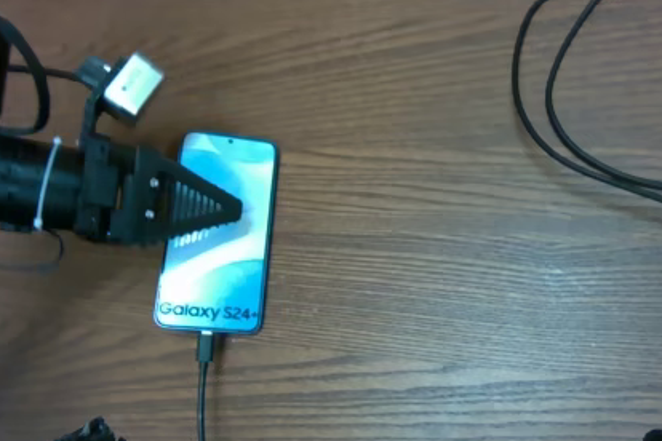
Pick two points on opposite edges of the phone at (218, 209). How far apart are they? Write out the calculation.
Actual size ≈ 15.7 cm
Edges: (207, 330), (226, 135)
Apparent size = √((226 − 207)² + (330 − 135)²) = 196 px
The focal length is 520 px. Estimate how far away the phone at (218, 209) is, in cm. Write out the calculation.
Depth = focal length × actual size ÷ apparent size = 520 × 15.7 ÷ 196 = 41.7 cm
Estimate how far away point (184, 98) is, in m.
0.471
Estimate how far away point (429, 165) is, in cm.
39.8
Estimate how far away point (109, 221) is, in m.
0.338
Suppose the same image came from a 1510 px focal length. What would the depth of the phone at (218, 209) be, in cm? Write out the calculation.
Depth = focal length × actual size ÷ apparent size = 1510 × 15.7 ÷ 196 = 121.0 cm
